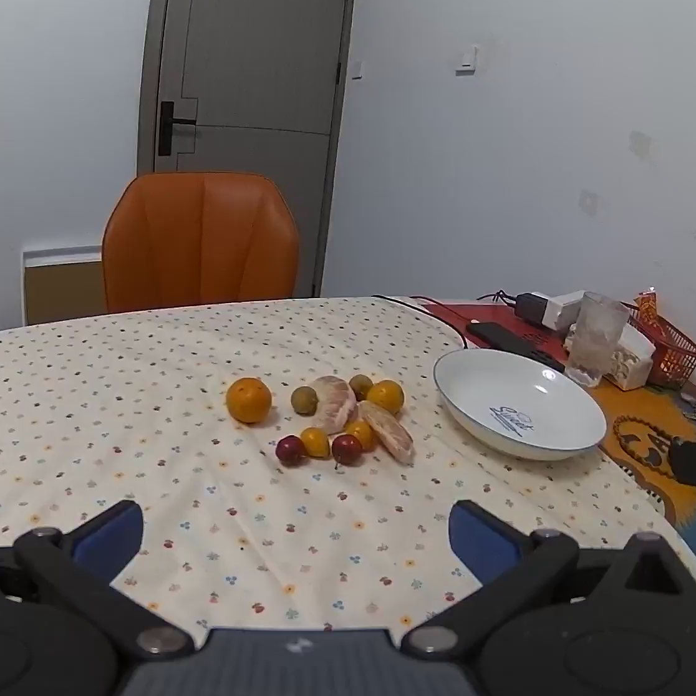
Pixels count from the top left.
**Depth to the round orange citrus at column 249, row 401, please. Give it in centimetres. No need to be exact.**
The round orange citrus at column 249, row 401 sits about 42 cm away.

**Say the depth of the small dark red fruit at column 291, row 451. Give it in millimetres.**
Roughly 383 mm from the viewpoint.

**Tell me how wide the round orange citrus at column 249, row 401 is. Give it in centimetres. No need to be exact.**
roughly 4 cm

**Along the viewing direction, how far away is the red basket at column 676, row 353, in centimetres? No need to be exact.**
It's roughly 59 cm from the lens.

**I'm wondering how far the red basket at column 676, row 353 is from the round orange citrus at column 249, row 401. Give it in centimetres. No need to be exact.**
Roughly 71 cm.

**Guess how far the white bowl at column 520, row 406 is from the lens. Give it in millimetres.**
About 500 mm from the camera.

